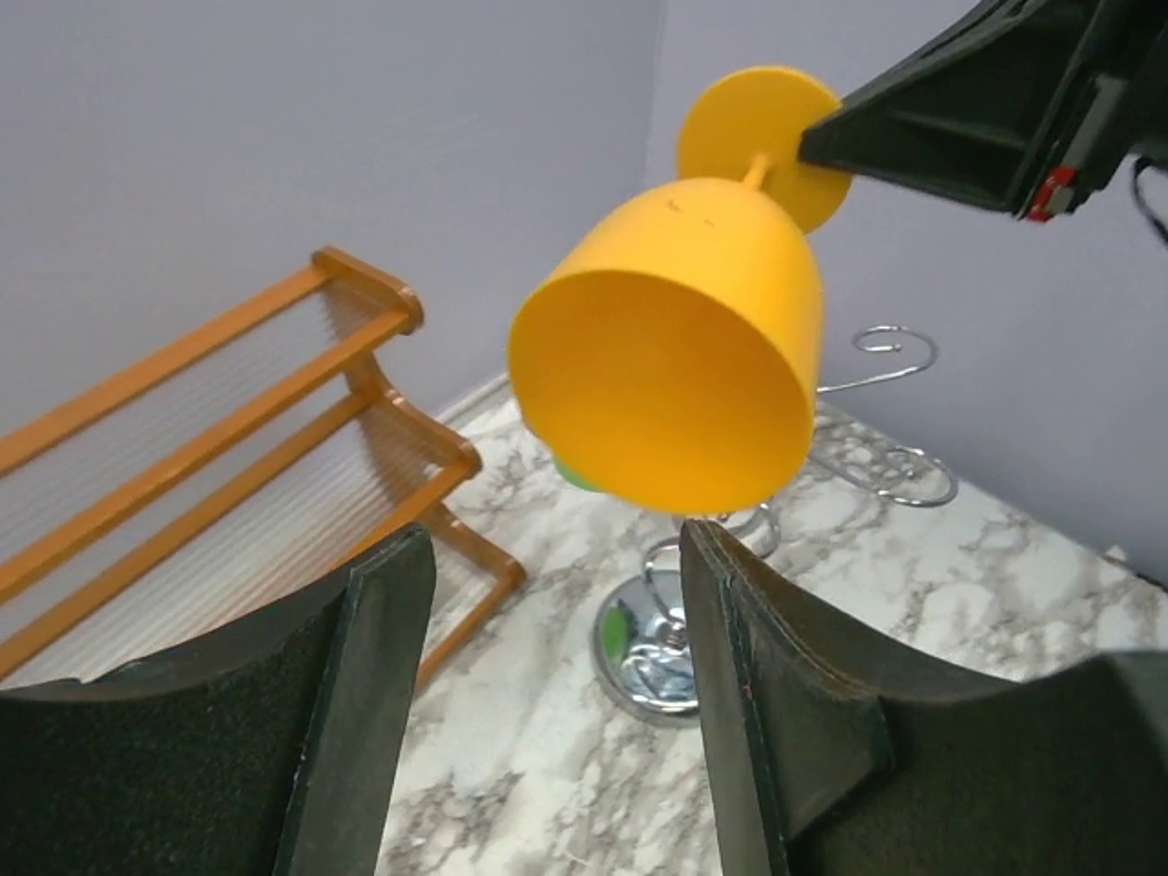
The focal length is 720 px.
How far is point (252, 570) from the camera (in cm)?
66.5
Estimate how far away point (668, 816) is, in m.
0.557
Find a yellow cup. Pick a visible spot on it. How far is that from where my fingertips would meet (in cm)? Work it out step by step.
Where the fingertips would meet: at (555, 536), depth ≈ 14.9 cm
Yellow cup: at (663, 354), depth ≈ 17.5 cm
Forward = object depth - fingertip depth = 17.5 - 14.9 = 2.6 cm
Right of the fingertips ≈ 2.5 cm
Down from the fingertips ≈ -4.1 cm
Distance = √(forward² + right² + down²) = √(2.6² + 2.5² + (-4.1)²) = 5.5 cm
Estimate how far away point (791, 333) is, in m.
0.175
